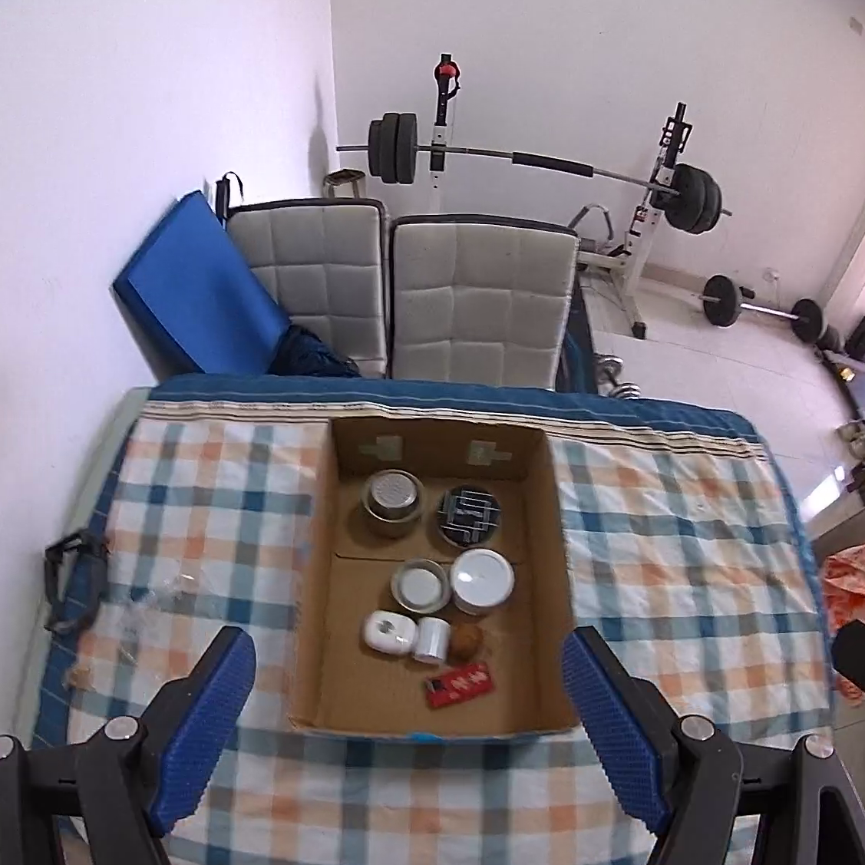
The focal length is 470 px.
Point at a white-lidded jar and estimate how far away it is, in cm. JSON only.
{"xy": [479, 580], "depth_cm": 51.6}
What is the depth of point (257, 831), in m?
0.393
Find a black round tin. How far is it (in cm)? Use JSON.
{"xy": [469, 513], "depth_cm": 56.7}
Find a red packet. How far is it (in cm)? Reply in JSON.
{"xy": [462, 685], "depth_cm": 47.8}
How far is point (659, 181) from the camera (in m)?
1.520
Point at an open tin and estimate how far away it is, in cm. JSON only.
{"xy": [421, 583], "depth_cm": 53.1}
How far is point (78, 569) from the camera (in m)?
0.549
